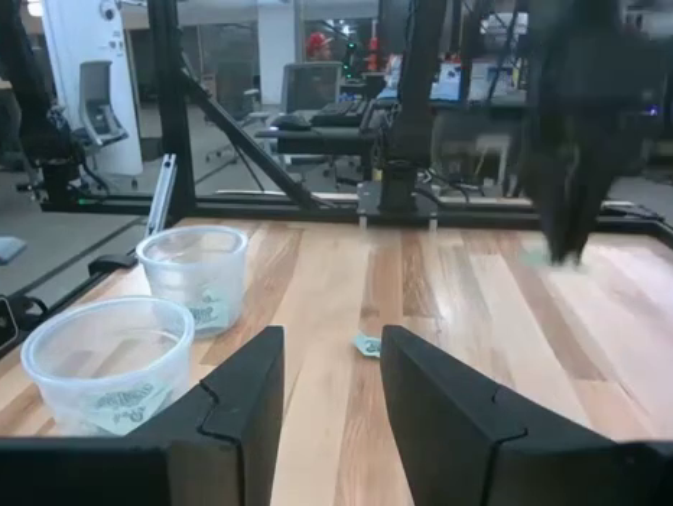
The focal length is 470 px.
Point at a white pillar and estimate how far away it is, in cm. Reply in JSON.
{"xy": [279, 45], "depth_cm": 382.2}
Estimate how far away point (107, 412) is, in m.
0.271
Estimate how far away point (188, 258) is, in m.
0.480
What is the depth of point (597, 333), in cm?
44.3
